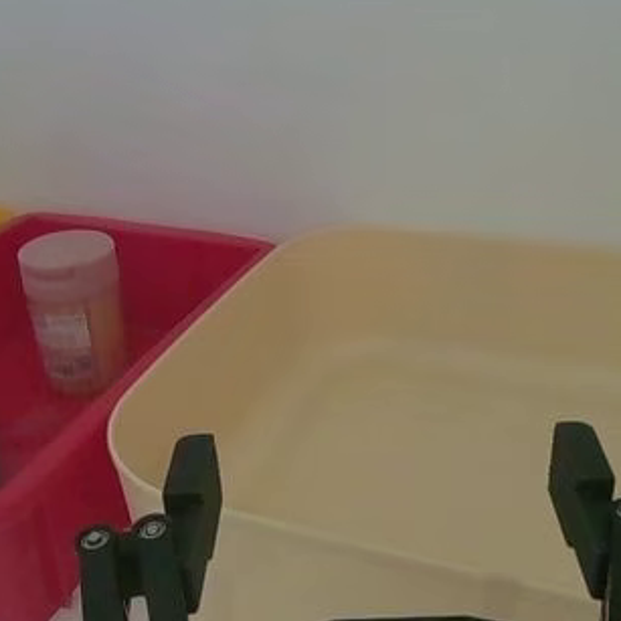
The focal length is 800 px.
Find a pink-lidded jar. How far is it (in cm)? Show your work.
Position in the image: (69, 265)
Edge pixels: (33, 320), (120, 304)
Size in the image = √((120 − 33)² + (320 − 304)²) = 88 px
Real size ≈ 4.5 cm
Depth = focal length × real size / size in the image = 800 × 4.5 / 88 = 40.9 cm
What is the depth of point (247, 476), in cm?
38.5
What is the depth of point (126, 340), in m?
0.482
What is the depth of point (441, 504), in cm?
37.0
